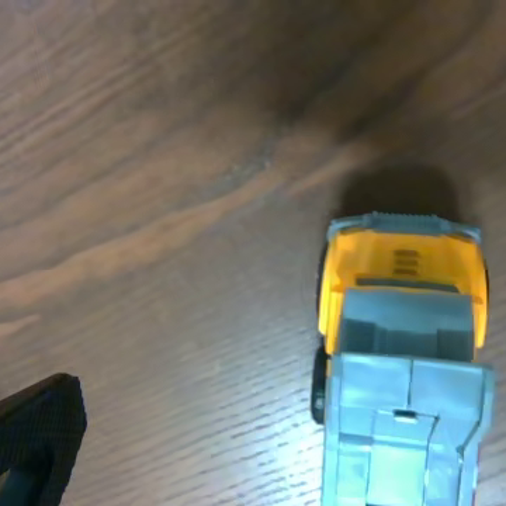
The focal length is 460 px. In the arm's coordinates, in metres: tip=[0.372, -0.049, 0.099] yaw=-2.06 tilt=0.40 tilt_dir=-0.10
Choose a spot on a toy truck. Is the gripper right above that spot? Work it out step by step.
Toy truck: pixel (402, 392)
Where the gripper would land: (321, 346)
Gap right in the image ≈ 0.025 m
Gap up in the image ≈ -0.006 m
Image right, in the arm's axes = (cos(yaw), sin(yaw)) = (cos(-2.06), sin(-2.06)) = (-0.470, -0.883)
Image up, in the arm's axes = (-sin(yaw), cos(yaw)) = (0.883, -0.470)
Move = gap right · image right + gap up · image up = 0.025 · (-0.470, -0.883) + (-0.006) · (0.883, -0.470) = (-0.017, -0.019) m
New position = tip + move = (0.372, -0.049) + (-0.017, -0.019) = (0.355, -0.068) m
Length of the move = √((-0.017)² + (-0.019)²) = 0.025 m
Lined up (within 0.02 m)? 0.025 ≥ 0.02, so no
